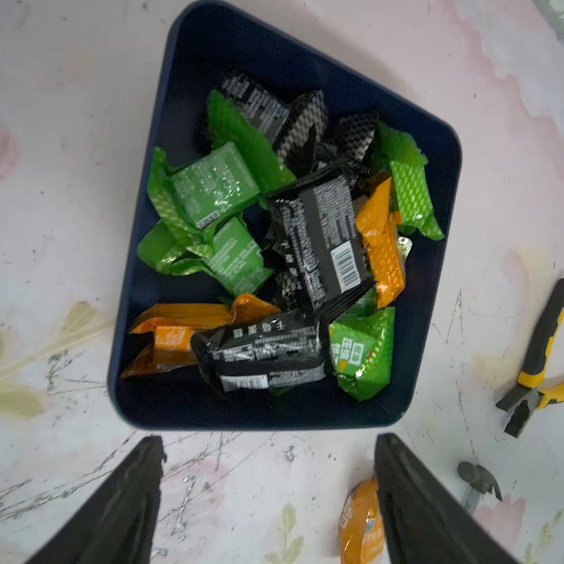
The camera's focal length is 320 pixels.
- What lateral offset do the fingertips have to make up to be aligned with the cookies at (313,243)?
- The side-to-side move that centers the gripper on the cookies at (313,243) is 2.3 cm to the right.
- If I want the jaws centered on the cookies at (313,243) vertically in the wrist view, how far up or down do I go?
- In the gripper frame, the vertical correction needed to align with the cookies at (313,243) is 2.6 cm up.
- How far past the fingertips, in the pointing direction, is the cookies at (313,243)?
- To be level with the cookies at (313,243), the gripper must still advance 9.5 cm.
